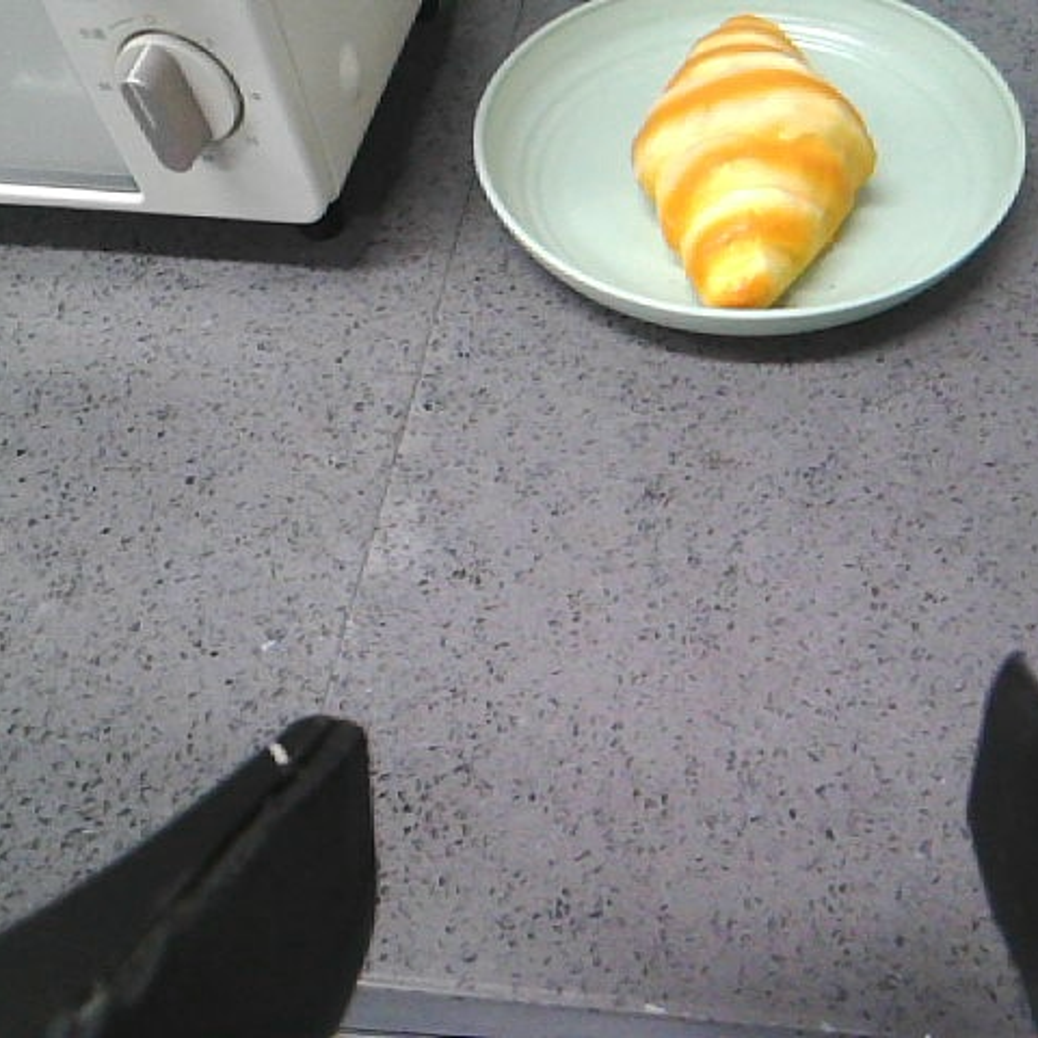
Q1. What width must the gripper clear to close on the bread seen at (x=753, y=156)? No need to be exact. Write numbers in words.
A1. seven centimetres

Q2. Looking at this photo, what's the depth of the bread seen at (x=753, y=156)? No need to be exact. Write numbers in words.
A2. thirty-five centimetres

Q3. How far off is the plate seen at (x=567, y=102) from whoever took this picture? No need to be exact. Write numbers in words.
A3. forty-two centimetres

